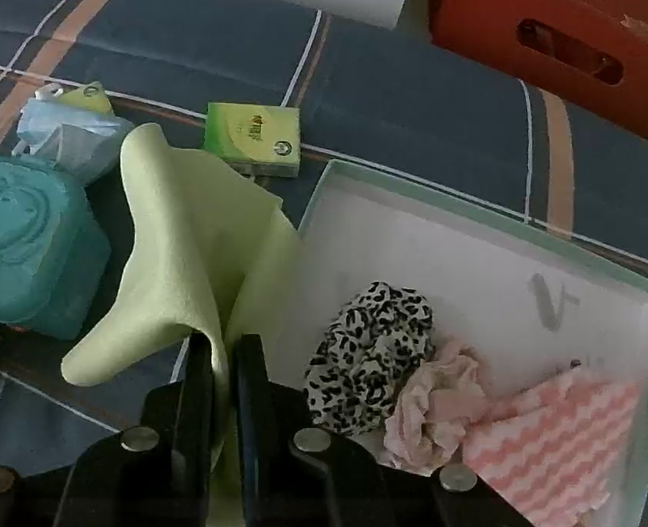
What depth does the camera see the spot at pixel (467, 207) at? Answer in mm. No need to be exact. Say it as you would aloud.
two hundred ninety-nine millimetres

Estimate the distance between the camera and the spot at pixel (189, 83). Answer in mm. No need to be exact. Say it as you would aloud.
three hundred thirty-two millimetres

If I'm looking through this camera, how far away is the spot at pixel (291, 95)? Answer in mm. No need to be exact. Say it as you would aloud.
three hundred forty-three millimetres

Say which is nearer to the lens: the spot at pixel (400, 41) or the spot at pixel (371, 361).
the spot at pixel (371, 361)

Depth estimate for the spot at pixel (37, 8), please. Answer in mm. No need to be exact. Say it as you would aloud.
three hundred thirty-eight millimetres

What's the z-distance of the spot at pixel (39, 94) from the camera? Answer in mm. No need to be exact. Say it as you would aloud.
two hundred sixty-eight millimetres

